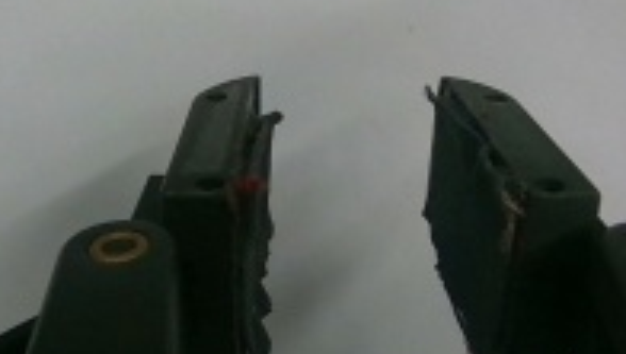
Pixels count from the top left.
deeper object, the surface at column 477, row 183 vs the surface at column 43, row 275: The surface at column 43, row 275.
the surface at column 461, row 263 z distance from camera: 9 centimetres.
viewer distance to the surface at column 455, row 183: 9 centimetres.
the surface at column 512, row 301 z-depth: 8 centimetres.
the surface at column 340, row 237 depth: 14 centimetres.
